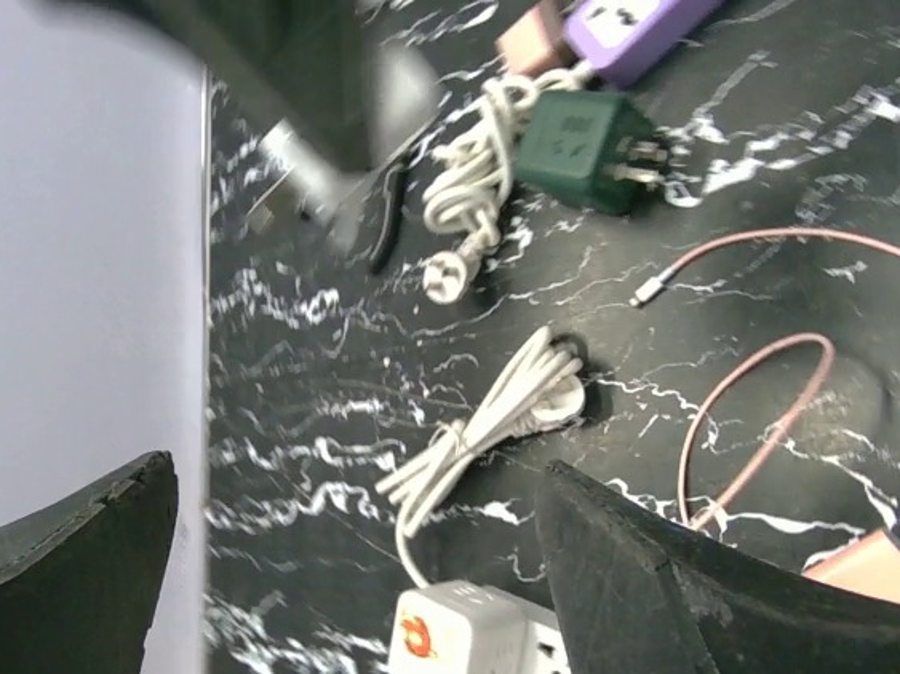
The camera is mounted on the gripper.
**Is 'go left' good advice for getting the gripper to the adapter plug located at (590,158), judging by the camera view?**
no

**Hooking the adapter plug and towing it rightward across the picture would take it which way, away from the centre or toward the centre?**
away from the centre

